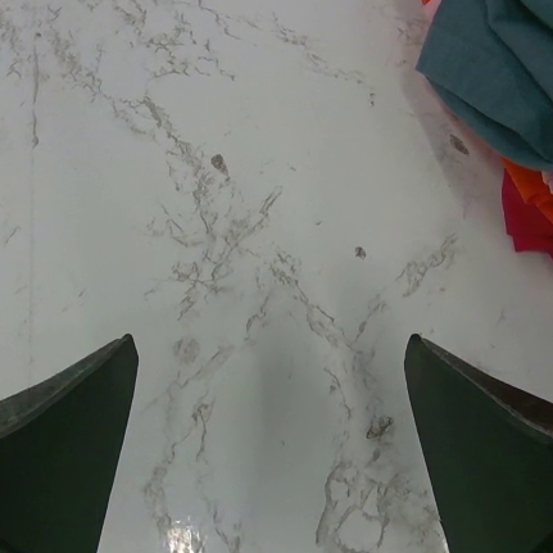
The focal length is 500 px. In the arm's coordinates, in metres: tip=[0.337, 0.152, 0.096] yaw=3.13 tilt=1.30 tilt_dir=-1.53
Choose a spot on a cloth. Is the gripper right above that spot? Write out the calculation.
Cloth: at (533, 232)
Spot straight below the gripper: (302, 404)
Error right in the picture ≈ 0.110 m
Error up in the picture ≈ 0.071 m
Picture right, in the arm's axes = (cos(yaw), sin(yaw)) = (cos(3.13), sin(3.13)) = (-1.000, 0.012)
Picture up, in the arm's axes = (-sin(yaw), cos(yaw)) = (-0.012, -1.000)
Move = error right × picture right + error up × picture up = 0.110 × (-1.000, 0.012) + 0.071 × (-0.012, -1.000) = (-0.111, -0.070) m
Goal = tip + move = (0.337, 0.152) + (-0.111, -0.070) = (0.226, 0.082) m
Length of the move = √((-0.111)² + (-0.070)²) = 0.131 m
Lined up (within 0.02 m)? 0.131 ≥ 0.02, so no
